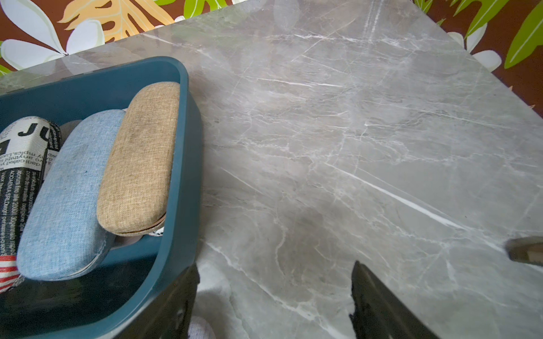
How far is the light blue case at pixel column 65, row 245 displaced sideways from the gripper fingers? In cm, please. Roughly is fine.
16 centimeters to the left
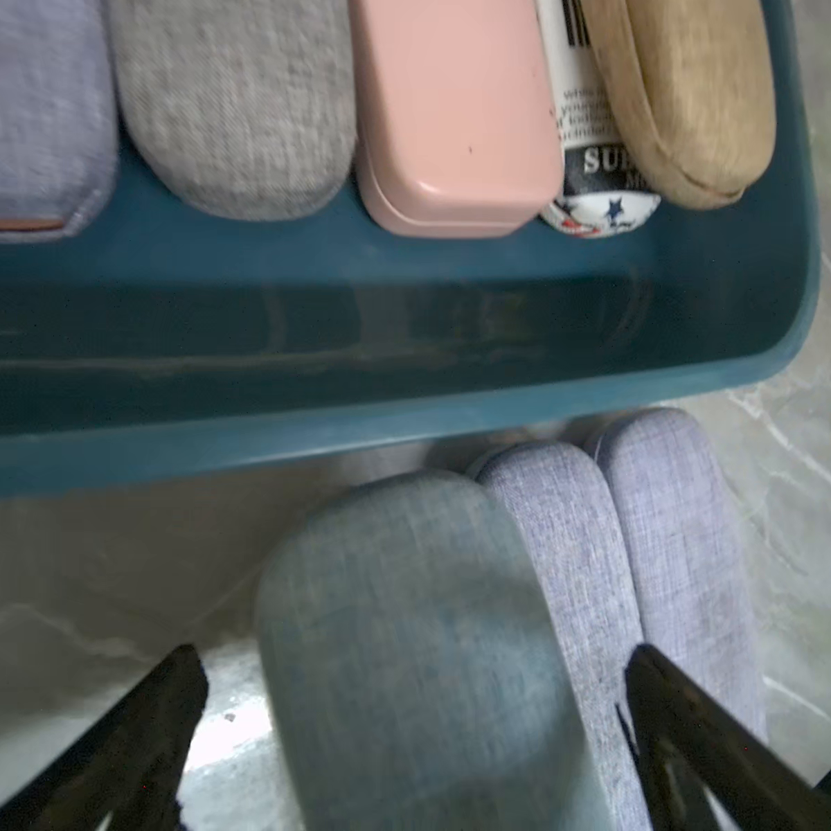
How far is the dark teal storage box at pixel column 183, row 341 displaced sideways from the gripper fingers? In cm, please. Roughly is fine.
7 centimeters to the left
